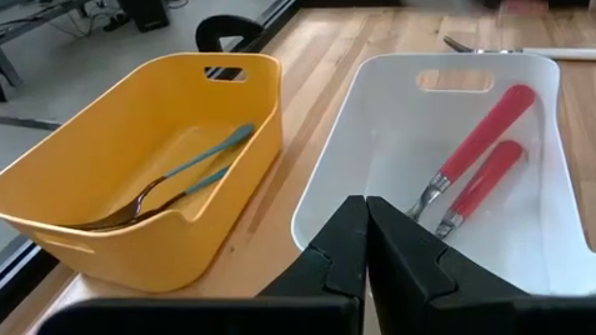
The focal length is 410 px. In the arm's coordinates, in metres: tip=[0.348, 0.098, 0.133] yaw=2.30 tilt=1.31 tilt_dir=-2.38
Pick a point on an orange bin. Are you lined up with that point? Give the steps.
Orange bin: at (169, 111)
Spot straight below the gripper: below the picture
Gap right in the picture ≈ -0.185 m
Gap up in the picture ≈ 0.264 m
Picture right, in the arm's axes = (cos(yaw), sin(yaw)) = (cos(2.30), sin(2.30)) = (-0.666, 0.746)
Picture up, in the arm's axes = (-sin(yaw), cos(yaw)) = (-0.746, -0.666)
Move = gap right · picture right + gap up · picture up = -0.185 · (-0.666, 0.746) + 0.264 · (-0.746, -0.666) = (-0.074, -0.314) m
Target = tip + move = (0.348, 0.098) + (-0.074, -0.314) = (0.274, -0.216) m
Distance to move = √((-0.074)² + (-0.314)²) = 0.323 m
Lined up (within 0.02 m)? 0.323 ≥ 0.02, so no
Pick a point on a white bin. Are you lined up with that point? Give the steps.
White bin: at (405, 123)
Spot straight below the gripper: below the picture
Gap right in the picture ≈ 0.037 m
Gap up in the picture ≈ 0.211 m
Picture right, in the arm's axes = (cos(yaw), sin(yaw)) = (cos(2.30), sin(2.30)) = (-0.666, 0.746)
Picture up, in the arm's axes = (-sin(yaw), cos(yaw)) = (-0.746, -0.666)
Move = gap right · picture right + gap up · picture up = 0.037 · (-0.666, 0.746) + 0.211 · (-0.746, -0.666) = (-0.182, -0.113) m
Target = tip + move = (0.348, 0.098) + (-0.182, -0.113) = (0.166, -0.015) m
Distance to move = √((-0.182)² + (-0.113)²) = 0.214 m
Lined up (within 0.02 m)? 0.214 ≥ 0.02, so no
